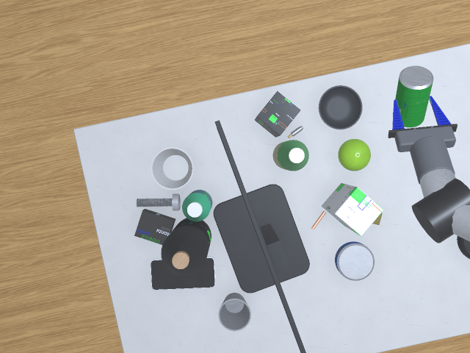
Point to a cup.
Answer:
(234, 312)

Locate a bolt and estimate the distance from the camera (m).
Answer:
(161, 202), 1.308 m

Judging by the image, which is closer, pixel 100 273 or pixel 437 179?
pixel 437 179

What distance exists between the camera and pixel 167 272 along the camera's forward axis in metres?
1.333

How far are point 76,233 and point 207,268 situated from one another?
2.942 feet

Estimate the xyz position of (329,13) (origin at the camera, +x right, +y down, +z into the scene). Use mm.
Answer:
(333, -574, 2051)

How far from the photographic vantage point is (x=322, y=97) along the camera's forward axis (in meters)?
1.305

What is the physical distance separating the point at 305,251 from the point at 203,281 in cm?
24.4

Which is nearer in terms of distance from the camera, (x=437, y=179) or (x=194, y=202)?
(x=437, y=179)

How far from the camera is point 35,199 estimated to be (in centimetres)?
207.0

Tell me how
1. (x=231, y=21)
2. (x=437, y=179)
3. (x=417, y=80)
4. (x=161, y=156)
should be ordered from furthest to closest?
(x=231, y=21) > (x=161, y=156) > (x=417, y=80) > (x=437, y=179)

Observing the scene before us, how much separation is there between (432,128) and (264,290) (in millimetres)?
522

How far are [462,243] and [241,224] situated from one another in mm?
499

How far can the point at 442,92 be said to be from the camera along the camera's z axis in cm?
132.9

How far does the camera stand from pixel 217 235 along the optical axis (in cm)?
133.8

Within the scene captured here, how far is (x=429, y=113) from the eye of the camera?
1331 millimetres

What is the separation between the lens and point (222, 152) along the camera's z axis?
133.1 centimetres

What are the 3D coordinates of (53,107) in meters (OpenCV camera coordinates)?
(-0.644, -0.246, 2.058)

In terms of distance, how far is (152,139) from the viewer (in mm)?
1329
